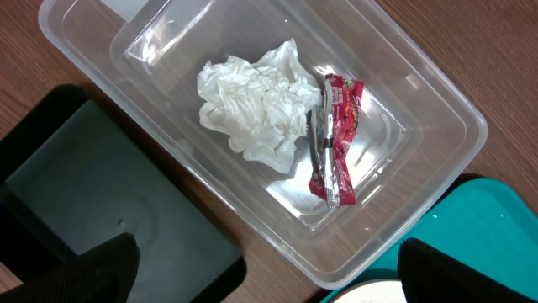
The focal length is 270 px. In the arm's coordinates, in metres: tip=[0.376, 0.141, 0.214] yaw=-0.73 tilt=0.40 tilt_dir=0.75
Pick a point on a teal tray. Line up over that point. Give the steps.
Teal tray: pixel (479, 226)
Going straight down, the gripper lands at: (262, 170)
Offset right in the picture: about 0.260 m
Offset up in the picture: about -0.068 m
Picture right, in the arm's axes = (cos(yaw), sin(yaw)) = (cos(-0.73), sin(-0.73)) = (0.745, -0.667)
Picture up, in the arm's axes = (-sin(yaw), cos(yaw)) = (0.667, 0.745)
Move = offset right * picture right + offset up * picture up = 0.260 * (0.745, -0.667) + (-0.068) * (0.667, 0.745) = (0.148, -0.224) m
Goal = tip + move = (0.376, 0.141) + (0.148, -0.224) = (0.524, -0.083) m
Length of the move = sqrt(0.148^2 + (-0.224)^2) = 0.268 m
Lined up to begin with (within 0.02 m)? 0.268 >= 0.02, so no
